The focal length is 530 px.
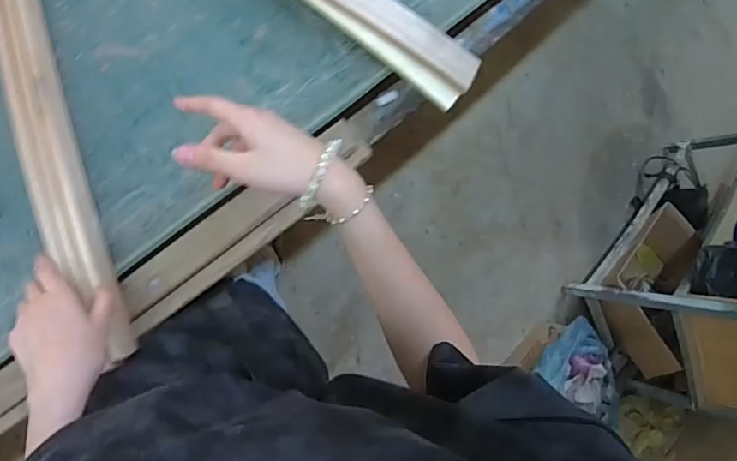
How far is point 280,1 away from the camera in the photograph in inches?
21.37

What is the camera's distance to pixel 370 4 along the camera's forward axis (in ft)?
1.699

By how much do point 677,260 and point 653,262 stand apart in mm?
212

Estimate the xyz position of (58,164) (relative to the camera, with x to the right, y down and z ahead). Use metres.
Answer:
(-0.263, -0.057, 0.392)

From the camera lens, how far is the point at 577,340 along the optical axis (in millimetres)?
1458

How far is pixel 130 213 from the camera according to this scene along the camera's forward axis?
0.465 m

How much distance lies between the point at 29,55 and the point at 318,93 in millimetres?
293

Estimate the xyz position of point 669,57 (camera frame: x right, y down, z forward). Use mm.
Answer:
(1433, -719, 2025)

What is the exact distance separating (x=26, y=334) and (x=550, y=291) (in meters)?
1.631

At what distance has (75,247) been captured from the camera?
39.1 cm

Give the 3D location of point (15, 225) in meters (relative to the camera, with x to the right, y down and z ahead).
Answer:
(-0.343, -0.001, 0.435)

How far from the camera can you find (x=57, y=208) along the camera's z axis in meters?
0.387

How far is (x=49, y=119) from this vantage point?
393 millimetres

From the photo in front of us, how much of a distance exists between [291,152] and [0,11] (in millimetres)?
329

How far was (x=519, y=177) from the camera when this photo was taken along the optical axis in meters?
1.629

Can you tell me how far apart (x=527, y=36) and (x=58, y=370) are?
5.652ft

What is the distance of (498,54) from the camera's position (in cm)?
161.5
